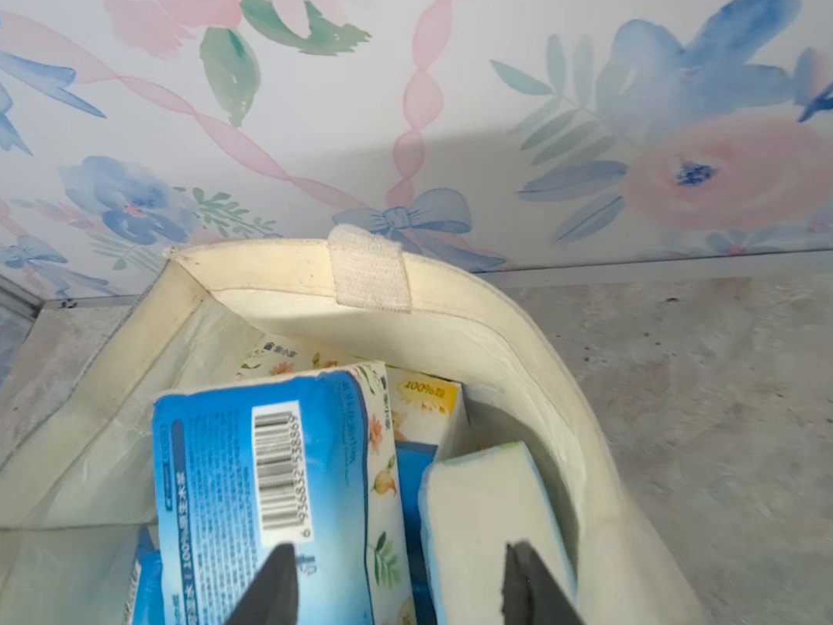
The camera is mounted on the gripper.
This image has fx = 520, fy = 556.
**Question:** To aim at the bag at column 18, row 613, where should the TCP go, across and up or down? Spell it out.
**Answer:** nineteen centimetres to the left / sixteen centimetres down

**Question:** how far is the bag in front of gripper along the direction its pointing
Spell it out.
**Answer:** ten centimetres

